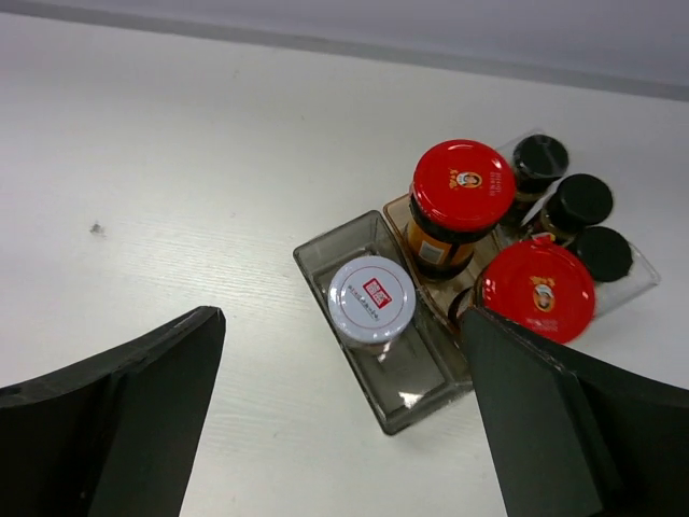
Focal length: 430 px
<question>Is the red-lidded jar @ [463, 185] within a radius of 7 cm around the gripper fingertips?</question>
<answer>no</answer>
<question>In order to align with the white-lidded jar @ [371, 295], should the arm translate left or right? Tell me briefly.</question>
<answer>Right!</answer>
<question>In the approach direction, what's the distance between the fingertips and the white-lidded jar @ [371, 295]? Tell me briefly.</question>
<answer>Approximately 9.0 cm.</answer>
